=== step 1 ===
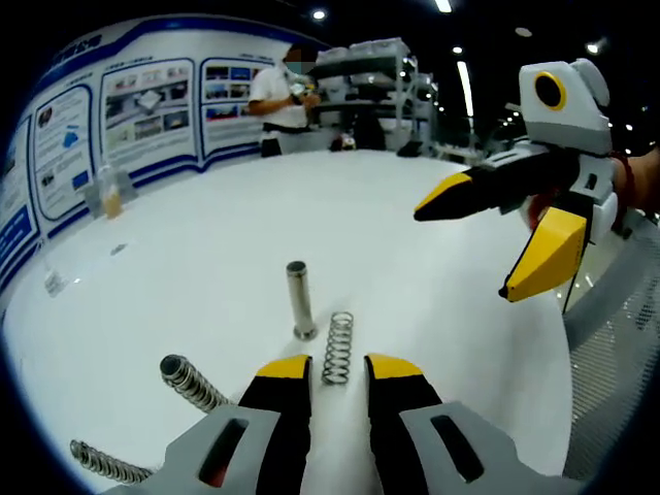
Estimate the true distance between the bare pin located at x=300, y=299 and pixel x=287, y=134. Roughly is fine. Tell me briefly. Around 144cm, point to point.
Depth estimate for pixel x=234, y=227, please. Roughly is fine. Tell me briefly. Around 30cm.
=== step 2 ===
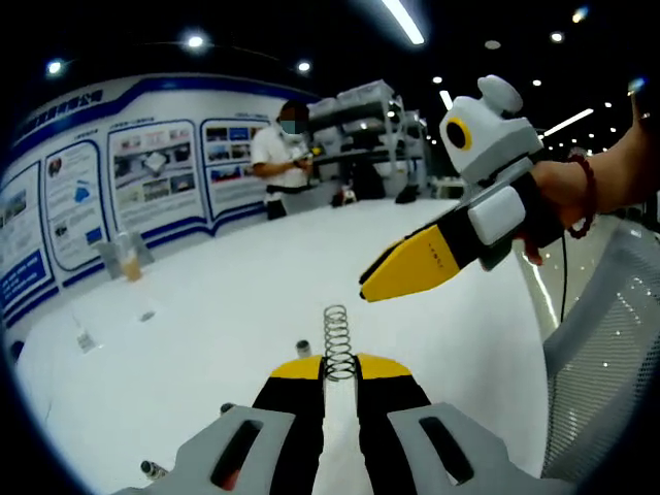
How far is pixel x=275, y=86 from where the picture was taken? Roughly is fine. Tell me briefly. Maybe 232cm.
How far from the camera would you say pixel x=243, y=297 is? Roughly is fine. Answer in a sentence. I'd estimate 38cm.
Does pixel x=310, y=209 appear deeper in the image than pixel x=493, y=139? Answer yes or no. Yes.
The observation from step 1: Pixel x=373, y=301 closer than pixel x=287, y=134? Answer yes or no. Yes.
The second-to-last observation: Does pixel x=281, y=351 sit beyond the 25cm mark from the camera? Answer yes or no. No.
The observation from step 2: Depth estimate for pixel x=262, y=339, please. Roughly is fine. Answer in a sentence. I'd say 26cm.
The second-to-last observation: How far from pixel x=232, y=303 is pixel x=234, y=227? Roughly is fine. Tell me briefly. Looks like 17cm.
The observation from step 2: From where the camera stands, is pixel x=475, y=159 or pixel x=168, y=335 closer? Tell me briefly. Pixel x=475, y=159, I think.
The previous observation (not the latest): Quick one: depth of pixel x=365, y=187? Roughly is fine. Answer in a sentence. Pixel x=365, y=187 sits about 49cm away.
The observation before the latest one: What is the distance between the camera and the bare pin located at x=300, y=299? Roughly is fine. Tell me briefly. About 12cm from the camera.
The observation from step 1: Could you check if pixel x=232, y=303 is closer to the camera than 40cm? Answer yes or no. Yes.
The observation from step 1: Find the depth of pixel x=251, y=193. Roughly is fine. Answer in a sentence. I'd say 46cm.
